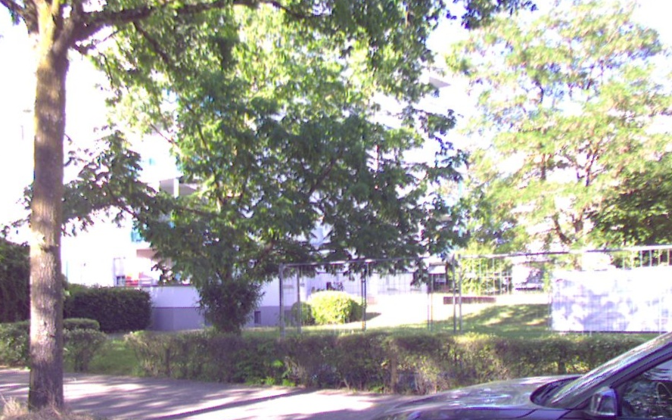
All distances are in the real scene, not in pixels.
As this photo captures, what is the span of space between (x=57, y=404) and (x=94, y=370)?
8410mm

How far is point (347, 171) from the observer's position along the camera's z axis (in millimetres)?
15351

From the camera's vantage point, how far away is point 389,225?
57.5 feet

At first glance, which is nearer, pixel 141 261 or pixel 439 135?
pixel 439 135

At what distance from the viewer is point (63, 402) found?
7.99 metres

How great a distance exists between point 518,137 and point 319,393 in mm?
17323

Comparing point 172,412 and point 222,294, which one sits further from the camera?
point 222,294

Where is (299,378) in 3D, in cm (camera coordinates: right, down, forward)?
(-62, 272, 1238)

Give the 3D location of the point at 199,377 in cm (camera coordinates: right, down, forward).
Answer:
(-251, 298, 1348)

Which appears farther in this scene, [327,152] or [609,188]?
[609,188]

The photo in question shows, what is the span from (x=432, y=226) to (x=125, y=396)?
35.0ft

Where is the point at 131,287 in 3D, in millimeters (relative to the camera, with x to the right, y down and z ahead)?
(-8986, 3248, 32245)

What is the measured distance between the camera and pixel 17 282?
82.0 ft

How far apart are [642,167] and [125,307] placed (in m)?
18.5

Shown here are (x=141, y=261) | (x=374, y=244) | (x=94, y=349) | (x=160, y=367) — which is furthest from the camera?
(x=141, y=261)

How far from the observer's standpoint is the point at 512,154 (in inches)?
1020

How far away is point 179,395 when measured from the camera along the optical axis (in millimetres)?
11611

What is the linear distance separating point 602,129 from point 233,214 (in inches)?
520

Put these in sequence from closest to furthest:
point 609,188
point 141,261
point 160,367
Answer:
point 160,367, point 609,188, point 141,261

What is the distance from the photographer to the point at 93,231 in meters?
15.9

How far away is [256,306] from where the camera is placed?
54.9 feet

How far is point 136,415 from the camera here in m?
9.71

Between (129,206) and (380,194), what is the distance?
6.90 meters
